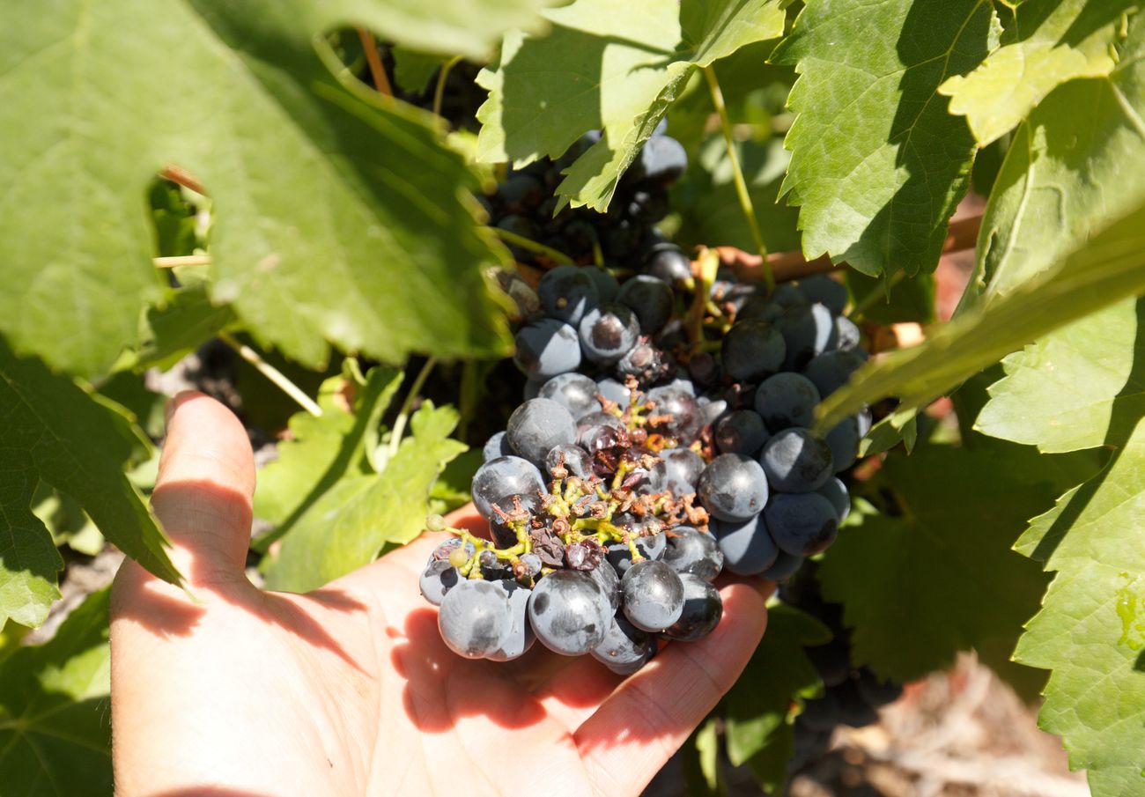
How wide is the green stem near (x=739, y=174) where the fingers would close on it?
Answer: 0.2 centimetres
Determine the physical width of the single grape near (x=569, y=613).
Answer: 1.5 centimetres
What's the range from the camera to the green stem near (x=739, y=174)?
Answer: 26.8 centimetres
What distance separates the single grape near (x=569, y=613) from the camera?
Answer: 21.3 centimetres
